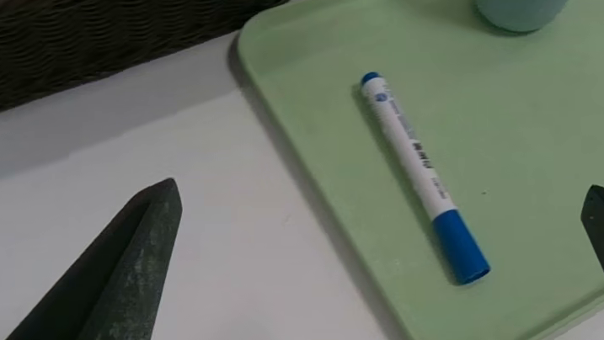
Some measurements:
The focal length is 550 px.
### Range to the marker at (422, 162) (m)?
0.306

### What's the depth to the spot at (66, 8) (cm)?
28.8

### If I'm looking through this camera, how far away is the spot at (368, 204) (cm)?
30.9

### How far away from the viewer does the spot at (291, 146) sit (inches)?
13.1

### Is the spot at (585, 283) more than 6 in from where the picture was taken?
Yep

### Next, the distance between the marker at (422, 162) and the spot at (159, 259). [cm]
21.7

